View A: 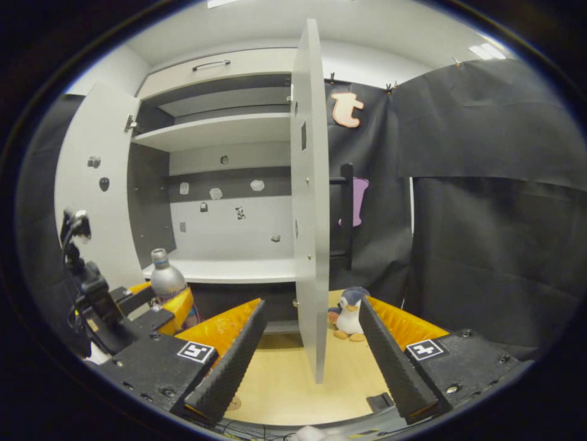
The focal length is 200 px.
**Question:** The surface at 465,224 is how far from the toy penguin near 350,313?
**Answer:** A straight line from the toy penguin near 350,313 to the surface at 465,224 would be 0.673 meters long.

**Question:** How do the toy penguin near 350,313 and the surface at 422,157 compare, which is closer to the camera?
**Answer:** Looking at the toy penguin near 350,313 and the surface at 422,157, the camera sits closer to the toy penguin near 350,313.

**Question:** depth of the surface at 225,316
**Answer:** The distance between the camera and the surface at 225,316 comes out to 0.113 meters.

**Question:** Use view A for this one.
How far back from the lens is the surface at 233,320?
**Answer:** The range from the camera to the surface at 233,320 is 0.110 meters.

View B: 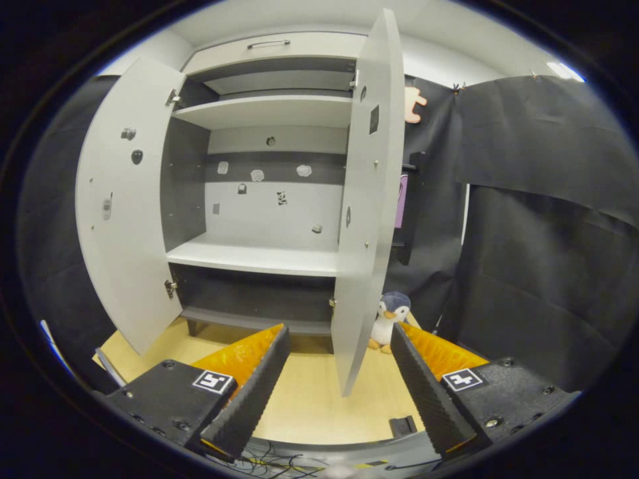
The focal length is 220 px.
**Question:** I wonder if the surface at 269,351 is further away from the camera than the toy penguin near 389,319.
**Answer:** no

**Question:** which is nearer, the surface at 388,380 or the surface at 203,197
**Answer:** Weighing the surface at 388,380 against the surface at 203,197 for camera distance, the nearer is the surface at 388,380.

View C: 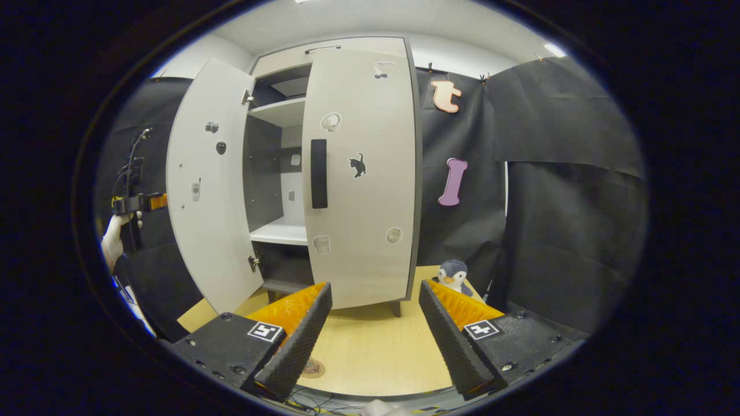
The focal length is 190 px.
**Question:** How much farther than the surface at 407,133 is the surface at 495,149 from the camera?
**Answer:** The range offset of the surface at 495,149 beyond the surface at 407,133 is 0.510 meters.

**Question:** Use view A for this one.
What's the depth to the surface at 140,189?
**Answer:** From where the picture was taken, the surface at 140,189 is about 0.473 meters away.

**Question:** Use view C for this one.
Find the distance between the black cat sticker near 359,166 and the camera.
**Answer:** Measured from the camera, the black cat sticker near 359,166 is 0.382 meters away.

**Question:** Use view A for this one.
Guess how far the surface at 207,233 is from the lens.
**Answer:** The distance from the camera to the surface at 207,233 is 0.729 meters.

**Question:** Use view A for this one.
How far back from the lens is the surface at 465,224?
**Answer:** As far as I can tell, the surface at 465,224 is 0.625 meters from the camera.

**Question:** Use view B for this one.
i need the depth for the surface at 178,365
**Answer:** From the lens, the surface at 178,365 is about 0.067 meters away.

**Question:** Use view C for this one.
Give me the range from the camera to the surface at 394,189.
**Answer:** The estimated depth of the surface at 394,189 from the camera is 0.409 meters.

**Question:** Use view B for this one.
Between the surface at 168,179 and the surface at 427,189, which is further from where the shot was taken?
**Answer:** Of the surface at 427,189 and the surface at 168,179, the one farther from the camera is the surface at 427,189.

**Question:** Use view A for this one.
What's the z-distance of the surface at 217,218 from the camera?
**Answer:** The camera sees the surface at 217,218 at a depth of 0.725 meters.

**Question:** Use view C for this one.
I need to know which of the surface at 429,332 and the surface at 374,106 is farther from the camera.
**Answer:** Seen from the camera, of the surface at 429,332 and the surface at 374,106 the further one is the surface at 429,332.

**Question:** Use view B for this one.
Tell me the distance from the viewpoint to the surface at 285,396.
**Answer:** As far as I can tell, the surface at 285,396 is 0.406 meters from the camera.

